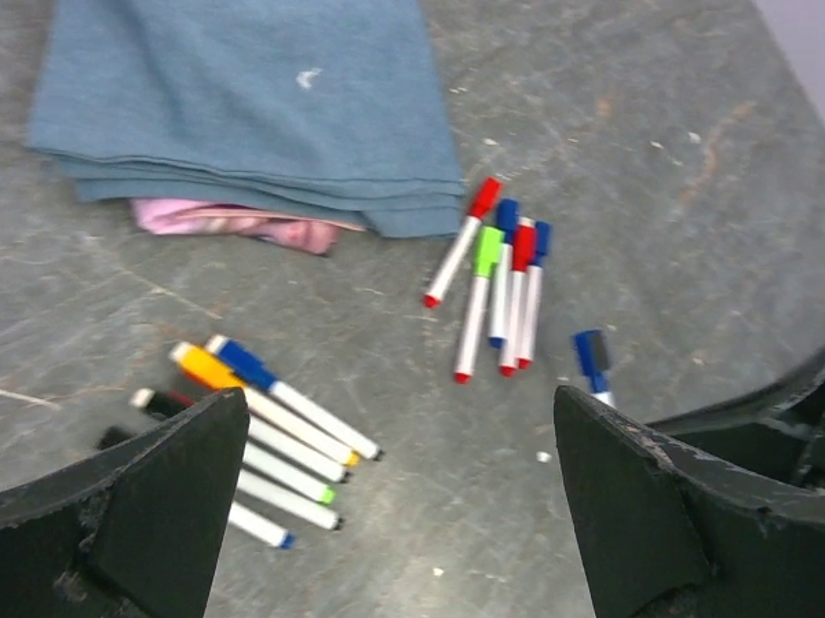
Distance of the pink cloth seen at column 157, row 214 from the gripper fingertips? A rough figure will do.
20 cm
The blue cloth seen at column 295, row 106 is on the left or the right of the end effector?
left
Is the blue cap seen at column 510, row 207 positioned less than 10 cm from the arm's fingertips?
nope
How far do I need to slide sideways to line up with the pen seen at column 488, row 192? A rough figure will do.
right by 6 cm
How far forward must the end effector still travel before its fingertips draw even with the blue cloth seen at column 295, row 106? A rough figure will do.
21 cm
I want to know how far the pen seen at column 488, row 192 is from the camera. A rough figure will do.
36 cm
